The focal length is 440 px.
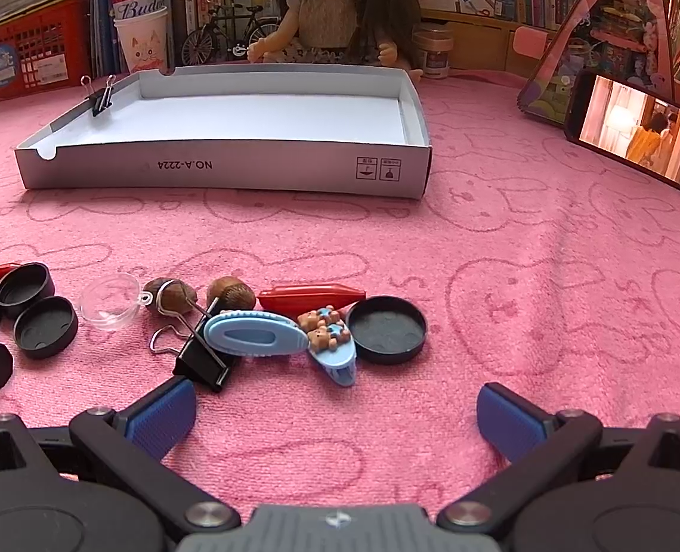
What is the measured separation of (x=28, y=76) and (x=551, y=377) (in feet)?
2.65

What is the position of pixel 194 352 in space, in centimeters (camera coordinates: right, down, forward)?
(-5.4, 2.8, 15.7)

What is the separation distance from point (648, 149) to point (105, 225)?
462 mm

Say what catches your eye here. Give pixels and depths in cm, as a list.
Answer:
- phone [645,133]: 34.2 cm

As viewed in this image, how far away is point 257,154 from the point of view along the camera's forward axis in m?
0.26

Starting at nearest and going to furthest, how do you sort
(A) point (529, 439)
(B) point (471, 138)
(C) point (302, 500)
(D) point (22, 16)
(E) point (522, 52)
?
(A) point (529, 439)
(C) point (302, 500)
(B) point (471, 138)
(E) point (522, 52)
(D) point (22, 16)

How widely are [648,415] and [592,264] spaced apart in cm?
10.6

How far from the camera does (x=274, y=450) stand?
0.14 m

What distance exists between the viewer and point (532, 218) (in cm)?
26.7

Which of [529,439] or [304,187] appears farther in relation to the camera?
[304,187]

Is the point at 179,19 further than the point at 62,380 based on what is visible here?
Yes

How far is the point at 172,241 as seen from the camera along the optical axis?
231 mm

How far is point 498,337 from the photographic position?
0.18 metres

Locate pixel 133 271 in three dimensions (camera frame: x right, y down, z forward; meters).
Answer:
(-0.105, -0.002, 0.211)

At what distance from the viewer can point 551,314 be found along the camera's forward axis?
196 mm

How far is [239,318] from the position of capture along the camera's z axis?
0.16 metres

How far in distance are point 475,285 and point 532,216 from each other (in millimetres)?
92

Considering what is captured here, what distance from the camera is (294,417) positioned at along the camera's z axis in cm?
15.3
